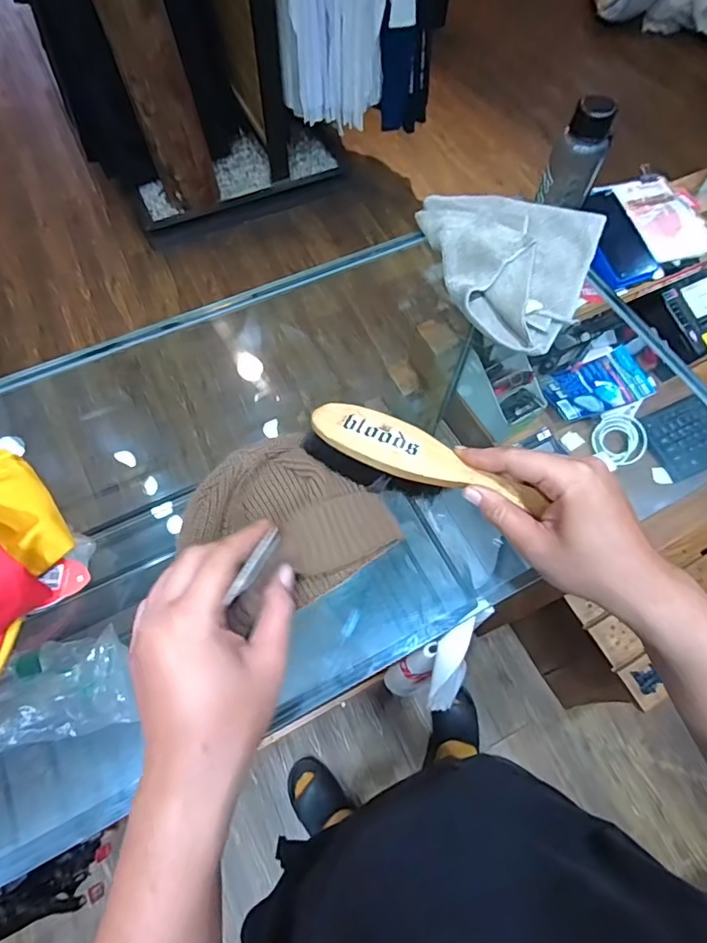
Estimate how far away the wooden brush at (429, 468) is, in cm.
41.5
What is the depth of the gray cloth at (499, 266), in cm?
53.6
